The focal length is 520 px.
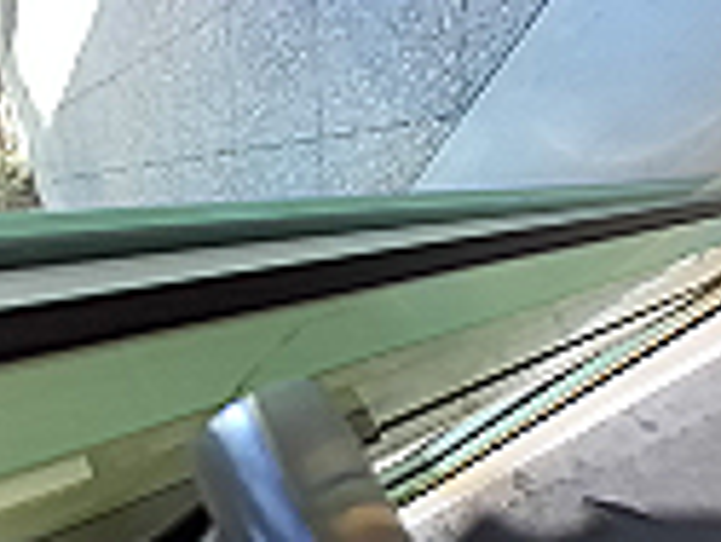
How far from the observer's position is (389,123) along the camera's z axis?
1.395 meters

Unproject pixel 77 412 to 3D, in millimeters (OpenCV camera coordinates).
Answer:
(-97, 48, 174)

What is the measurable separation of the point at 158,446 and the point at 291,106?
4.985 ft

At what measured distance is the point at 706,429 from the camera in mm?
922

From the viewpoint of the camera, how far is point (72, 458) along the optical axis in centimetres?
18.0

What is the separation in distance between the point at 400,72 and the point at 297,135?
1.392 ft

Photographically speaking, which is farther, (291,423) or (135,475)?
(135,475)

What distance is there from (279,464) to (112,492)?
0.124 m

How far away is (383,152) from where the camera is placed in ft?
4.720

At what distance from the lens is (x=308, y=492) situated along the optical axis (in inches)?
4.87

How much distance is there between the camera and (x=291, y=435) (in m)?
0.137

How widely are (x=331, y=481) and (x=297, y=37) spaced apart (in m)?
1.589

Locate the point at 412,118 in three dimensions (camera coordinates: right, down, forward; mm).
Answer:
(133, -395, 1350)

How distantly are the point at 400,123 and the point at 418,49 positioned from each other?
18.8 centimetres

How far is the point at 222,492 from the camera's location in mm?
131

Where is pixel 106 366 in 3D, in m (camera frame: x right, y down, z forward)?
(-0.086, 0.032, 0.173)

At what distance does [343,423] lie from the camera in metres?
0.149

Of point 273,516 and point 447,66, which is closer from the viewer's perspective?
point 273,516

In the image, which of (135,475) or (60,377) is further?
(135,475)

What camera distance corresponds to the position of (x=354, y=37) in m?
1.386

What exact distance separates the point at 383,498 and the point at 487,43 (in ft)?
3.957

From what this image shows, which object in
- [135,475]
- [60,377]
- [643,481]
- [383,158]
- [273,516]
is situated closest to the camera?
[273,516]

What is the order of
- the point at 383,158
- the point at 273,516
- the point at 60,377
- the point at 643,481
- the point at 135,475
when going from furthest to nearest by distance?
the point at 383,158, the point at 643,481, the point at 135,475, the point at 60,377, the point at 273,516
